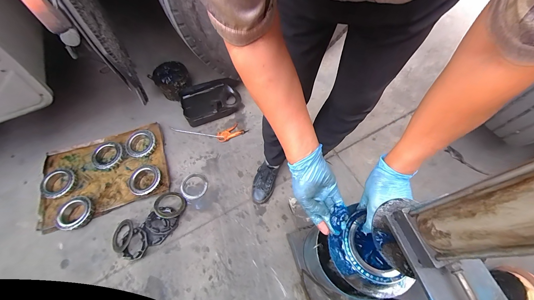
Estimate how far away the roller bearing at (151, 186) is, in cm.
101.1
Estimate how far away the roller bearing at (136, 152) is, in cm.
110.4
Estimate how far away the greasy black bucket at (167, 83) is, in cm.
120.9
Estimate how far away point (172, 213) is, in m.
0.943
